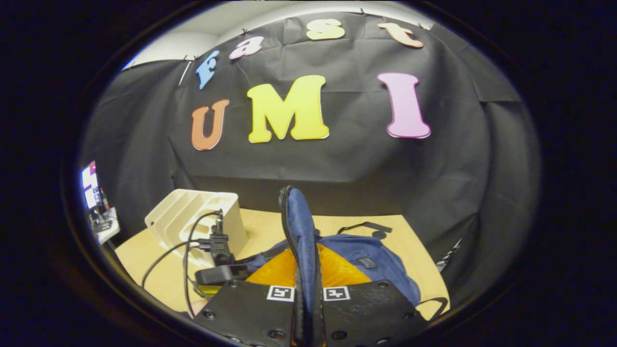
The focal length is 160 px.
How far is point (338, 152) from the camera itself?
53.6 cm

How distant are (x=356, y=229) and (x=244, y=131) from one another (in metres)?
0.656

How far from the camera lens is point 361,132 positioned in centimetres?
48.7

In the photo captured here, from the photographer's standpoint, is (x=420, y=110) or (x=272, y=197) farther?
(x=272, y=197)

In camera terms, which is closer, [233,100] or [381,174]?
[381,174]

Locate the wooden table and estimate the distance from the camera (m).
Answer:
(395, 232), 0.493 m

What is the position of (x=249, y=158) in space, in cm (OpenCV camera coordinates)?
(-24.4, -14.7, 65.8)

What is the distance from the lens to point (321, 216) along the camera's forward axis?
65.7 centimetres

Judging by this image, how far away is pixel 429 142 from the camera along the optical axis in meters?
0.405

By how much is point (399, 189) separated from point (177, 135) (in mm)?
1324

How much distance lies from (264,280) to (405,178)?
1.881ft

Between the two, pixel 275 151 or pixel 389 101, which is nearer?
pixel 389 101

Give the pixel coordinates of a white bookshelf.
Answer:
[193, 217]

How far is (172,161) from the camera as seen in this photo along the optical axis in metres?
0.809

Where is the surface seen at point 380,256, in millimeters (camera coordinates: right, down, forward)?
(194, 201, 342)

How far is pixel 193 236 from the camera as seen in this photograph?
33.8 centimetres

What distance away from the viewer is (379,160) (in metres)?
0.497

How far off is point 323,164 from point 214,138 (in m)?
0.575

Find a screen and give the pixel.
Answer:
(90, 186)

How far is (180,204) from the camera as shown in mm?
452
